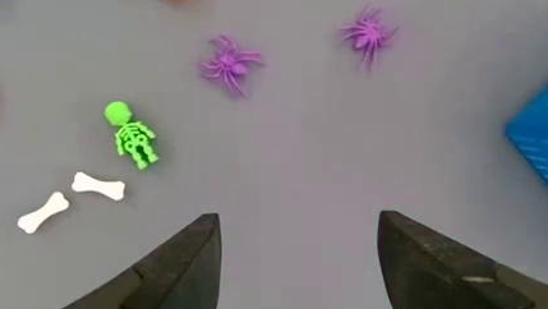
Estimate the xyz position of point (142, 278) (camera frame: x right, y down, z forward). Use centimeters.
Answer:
(-2.2, 2.1, 6.8)

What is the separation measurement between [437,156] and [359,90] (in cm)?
5.7

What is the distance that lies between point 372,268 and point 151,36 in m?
0.168

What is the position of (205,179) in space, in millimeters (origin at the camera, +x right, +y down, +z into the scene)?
(-35, 13, 211)

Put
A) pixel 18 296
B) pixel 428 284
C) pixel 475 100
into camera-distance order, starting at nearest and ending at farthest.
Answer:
pixel 428 284, pixel 18 296, pixel 475 100

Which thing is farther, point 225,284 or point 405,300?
point 225,284

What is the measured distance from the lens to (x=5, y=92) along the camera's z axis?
0.197 m

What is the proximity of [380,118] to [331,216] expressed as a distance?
2.31 inches

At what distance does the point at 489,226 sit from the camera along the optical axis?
0.233 m

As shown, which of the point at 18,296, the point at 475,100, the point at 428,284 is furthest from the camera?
the point at 475,100

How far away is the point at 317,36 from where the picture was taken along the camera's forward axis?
219 millimetres

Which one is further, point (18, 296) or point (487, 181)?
point (487, 181)

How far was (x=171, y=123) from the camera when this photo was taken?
0.685 feet

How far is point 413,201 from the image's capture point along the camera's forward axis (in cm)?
22.7

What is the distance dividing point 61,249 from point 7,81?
0.285 ft

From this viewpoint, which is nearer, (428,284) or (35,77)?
(428,284)

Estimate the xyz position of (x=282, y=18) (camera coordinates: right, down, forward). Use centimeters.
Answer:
(0.4, -7.0, 21.7)

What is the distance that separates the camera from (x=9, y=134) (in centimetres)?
19.8

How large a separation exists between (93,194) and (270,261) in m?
0.096

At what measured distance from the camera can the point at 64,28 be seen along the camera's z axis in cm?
20.2

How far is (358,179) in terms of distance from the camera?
0.730 feet

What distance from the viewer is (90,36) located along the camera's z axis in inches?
8.00

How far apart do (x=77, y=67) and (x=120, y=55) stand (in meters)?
0.022
